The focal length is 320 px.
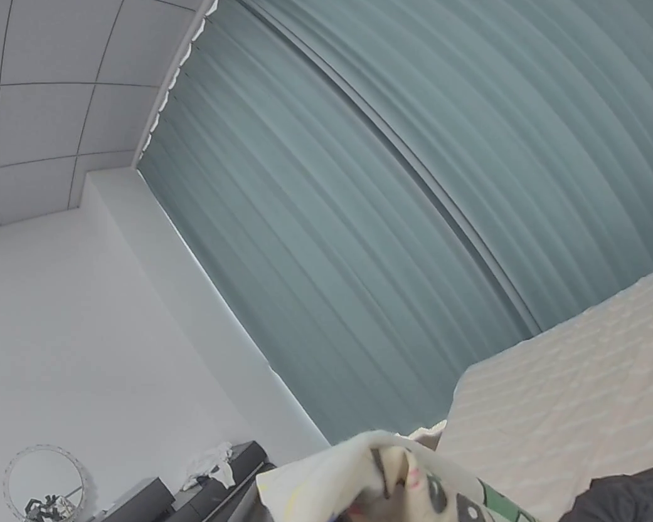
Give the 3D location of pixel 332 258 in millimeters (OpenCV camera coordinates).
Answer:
(33, -15, 1838)

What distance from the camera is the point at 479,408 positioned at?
0.963 metres

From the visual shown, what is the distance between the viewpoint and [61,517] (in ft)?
3.404

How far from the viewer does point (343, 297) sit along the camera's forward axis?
186.6 cm

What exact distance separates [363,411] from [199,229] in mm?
1732

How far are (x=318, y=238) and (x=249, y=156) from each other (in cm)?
66.6

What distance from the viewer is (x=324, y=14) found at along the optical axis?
1475 mm

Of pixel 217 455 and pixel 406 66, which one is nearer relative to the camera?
pixel 406 66

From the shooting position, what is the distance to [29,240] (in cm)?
187.9

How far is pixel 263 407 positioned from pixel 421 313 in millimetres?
1217

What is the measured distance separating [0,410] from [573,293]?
3.051 metres

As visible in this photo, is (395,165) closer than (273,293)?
Yes

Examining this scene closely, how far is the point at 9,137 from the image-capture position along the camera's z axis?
1389 mm

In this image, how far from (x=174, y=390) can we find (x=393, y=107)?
220.1cm

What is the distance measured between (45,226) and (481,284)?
303.6cm

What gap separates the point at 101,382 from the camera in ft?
5.632

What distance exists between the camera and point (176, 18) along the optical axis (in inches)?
66.53

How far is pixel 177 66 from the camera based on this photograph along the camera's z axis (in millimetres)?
1979

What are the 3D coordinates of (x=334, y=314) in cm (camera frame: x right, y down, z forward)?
(4.9, 31.9, 192.2)

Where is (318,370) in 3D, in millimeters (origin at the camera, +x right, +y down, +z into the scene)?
(-40, 716, 2069)

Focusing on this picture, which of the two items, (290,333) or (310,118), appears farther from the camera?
(290,333)
